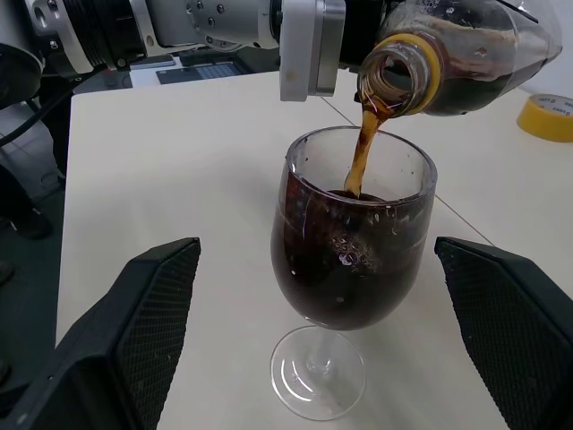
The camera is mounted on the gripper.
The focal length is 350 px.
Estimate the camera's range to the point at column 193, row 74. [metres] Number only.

0.893

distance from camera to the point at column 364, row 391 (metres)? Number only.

0.235

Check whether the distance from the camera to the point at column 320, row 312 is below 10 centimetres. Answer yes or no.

No.

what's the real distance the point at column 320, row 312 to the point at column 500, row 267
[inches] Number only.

3.5

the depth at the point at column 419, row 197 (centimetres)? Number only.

13.2

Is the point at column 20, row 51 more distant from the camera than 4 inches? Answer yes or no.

Yes.

